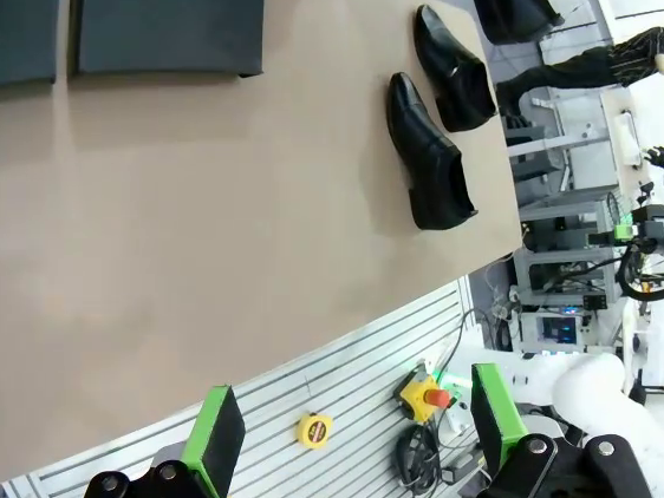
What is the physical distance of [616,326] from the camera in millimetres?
2253

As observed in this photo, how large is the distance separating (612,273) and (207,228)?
2482mm

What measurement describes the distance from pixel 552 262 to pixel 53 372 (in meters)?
2.89

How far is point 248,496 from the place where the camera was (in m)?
0.63

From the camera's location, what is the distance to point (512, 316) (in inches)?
108.17

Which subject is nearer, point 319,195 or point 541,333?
point 319,195

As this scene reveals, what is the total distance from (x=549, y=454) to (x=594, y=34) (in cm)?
455.5

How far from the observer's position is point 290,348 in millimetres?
546

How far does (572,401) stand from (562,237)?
2.26 metres

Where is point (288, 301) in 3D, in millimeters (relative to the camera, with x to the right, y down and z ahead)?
(-56, 67, 549)

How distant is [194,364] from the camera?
1.515 ft

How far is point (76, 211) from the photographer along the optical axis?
388 millimetres

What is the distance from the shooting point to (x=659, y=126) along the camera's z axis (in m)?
2.76

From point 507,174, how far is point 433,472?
72.0 centimetres

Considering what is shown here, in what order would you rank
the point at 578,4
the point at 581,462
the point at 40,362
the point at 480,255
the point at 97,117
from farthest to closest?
the point at 578,4 > the point at 480,255 > the point at 97,117 > the point at 40,362 > the point at 581,462

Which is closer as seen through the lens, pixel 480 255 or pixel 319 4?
pixel 319 4

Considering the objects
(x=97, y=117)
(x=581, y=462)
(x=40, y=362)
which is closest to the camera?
(x=581, y=462)

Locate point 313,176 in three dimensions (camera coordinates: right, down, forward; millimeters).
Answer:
(-26, -100, 588)

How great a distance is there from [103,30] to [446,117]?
2.065 feet

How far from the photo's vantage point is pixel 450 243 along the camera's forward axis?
781mm

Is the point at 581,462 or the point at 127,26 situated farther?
the point at 127,26

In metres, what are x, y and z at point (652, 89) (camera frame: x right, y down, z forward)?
(2.711, -1.403, 2.753)

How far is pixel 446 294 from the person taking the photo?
0.99m
